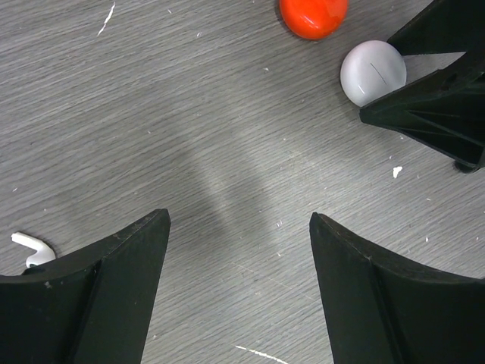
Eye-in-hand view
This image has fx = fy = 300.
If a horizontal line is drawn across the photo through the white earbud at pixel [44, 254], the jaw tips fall above it.
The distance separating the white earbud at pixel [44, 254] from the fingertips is 13 centimetres.
